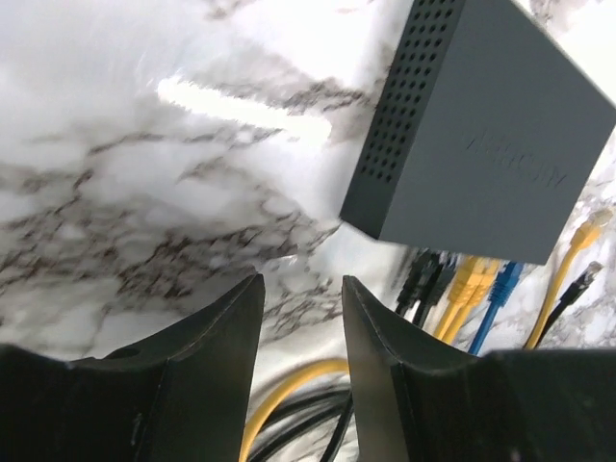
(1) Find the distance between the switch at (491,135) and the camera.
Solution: Around 15.7 centimeters.
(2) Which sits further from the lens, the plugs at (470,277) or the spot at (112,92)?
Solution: The plugs at (470,277).
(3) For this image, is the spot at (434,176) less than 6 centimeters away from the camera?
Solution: Nope.
